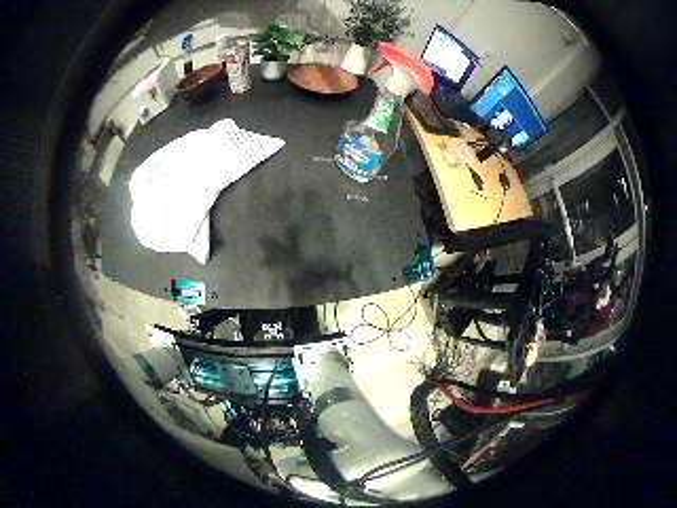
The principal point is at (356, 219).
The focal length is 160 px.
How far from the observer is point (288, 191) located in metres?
0.320

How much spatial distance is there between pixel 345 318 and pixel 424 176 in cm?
138.7

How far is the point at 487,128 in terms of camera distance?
885 millimetres

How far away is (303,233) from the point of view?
0.987ft

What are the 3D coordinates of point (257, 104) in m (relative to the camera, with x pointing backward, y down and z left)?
(-0.368, -0.333, 0.316)

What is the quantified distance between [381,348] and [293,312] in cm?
80.9

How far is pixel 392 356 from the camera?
0.946 metres

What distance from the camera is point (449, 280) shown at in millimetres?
1051

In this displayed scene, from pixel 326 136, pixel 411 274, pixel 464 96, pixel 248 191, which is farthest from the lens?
pixel 464 96

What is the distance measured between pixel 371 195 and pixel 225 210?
1.071ft

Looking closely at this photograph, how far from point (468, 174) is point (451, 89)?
1.563 ft

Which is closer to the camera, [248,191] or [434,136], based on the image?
[248,191]

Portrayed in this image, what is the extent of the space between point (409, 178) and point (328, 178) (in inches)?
9.18

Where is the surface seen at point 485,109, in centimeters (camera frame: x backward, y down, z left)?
(-67.6, -63.4, -76.1)

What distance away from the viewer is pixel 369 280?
0.311 m

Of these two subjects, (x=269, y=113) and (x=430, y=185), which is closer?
(x=269, y=113)

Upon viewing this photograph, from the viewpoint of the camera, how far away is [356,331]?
37.11 inches

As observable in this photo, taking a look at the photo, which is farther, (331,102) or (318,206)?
(331,102)

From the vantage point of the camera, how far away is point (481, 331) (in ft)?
2.470

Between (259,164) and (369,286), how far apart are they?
362 mm

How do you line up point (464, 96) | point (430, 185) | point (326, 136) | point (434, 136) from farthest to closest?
1. point (430, 185)
2. point (464, 96)
3. point (434, 136)
4. point (326, 136)

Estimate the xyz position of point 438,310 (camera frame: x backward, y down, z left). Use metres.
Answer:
(-0.979, 0.710, -0.581)

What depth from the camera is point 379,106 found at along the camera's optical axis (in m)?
0.216
